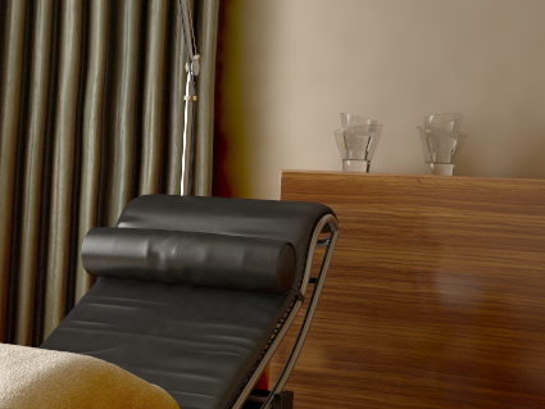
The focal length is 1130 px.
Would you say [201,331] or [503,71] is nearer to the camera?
[201,331]

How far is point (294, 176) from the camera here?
139 inches

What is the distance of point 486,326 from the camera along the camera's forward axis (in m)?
3.29

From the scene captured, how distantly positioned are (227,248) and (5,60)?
51.7 inches

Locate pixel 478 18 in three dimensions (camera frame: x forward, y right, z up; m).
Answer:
(3.76, 0.67, 0.61)

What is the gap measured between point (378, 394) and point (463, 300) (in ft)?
1.25

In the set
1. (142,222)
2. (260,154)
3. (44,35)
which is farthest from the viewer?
(260,154)

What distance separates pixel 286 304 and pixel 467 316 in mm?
750

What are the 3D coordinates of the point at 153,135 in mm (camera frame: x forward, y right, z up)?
(3806, -404, 234)

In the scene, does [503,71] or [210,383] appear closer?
[210,383]

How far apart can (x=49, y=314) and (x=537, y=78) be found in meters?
1.77

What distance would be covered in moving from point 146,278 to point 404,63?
1.40 metres

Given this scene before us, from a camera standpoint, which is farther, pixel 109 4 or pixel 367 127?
pixel 109 4

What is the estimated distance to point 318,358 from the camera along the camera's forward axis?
3.49m

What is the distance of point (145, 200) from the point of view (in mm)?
3123

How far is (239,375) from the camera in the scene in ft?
8.37

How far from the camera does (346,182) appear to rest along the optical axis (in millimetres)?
3461

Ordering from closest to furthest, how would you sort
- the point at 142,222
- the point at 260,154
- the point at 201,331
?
the point at 201,331 < the point at 142,222 < the point at 260,154

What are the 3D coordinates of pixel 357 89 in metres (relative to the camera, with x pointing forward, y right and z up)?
(3.92, 0.29, 0.40)

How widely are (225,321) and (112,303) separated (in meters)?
0.33

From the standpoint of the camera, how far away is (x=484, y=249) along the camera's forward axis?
3298 mm

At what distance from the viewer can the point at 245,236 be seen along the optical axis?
2.82 m

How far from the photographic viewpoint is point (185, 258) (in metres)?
2.81
